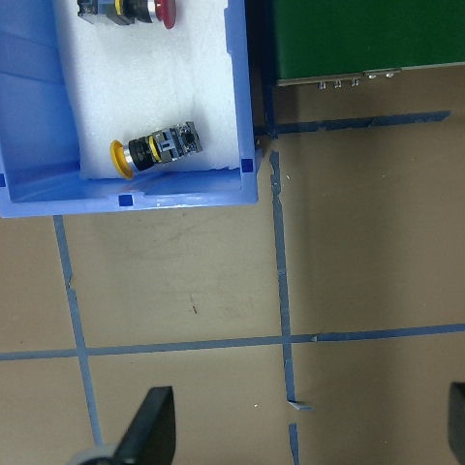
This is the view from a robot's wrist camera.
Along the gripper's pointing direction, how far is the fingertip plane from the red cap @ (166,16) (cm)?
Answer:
It's 26.0 centimetres.
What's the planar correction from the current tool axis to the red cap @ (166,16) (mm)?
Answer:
It's 107 millimetres left and 224 millimetres up in the gripper's frame.
